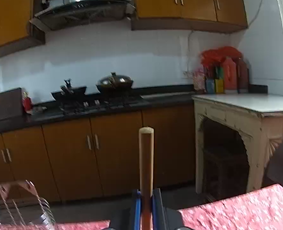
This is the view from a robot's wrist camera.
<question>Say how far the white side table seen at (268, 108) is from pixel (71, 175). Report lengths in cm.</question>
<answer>Close to 139.9 centimetres.</answer>
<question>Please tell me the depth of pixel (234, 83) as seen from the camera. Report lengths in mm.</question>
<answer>I'd estimate 1701 millimetres.</answer>
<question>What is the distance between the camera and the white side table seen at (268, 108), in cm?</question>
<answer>I'd estimate 72.5 centimetres.</answer>
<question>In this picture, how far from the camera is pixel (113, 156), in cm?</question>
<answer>Close to 144.8 centimetres.</answer>
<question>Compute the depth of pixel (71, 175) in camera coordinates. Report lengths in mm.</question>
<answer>1419 millimetres.</answer>
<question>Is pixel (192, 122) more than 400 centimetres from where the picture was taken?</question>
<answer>No.</answer>
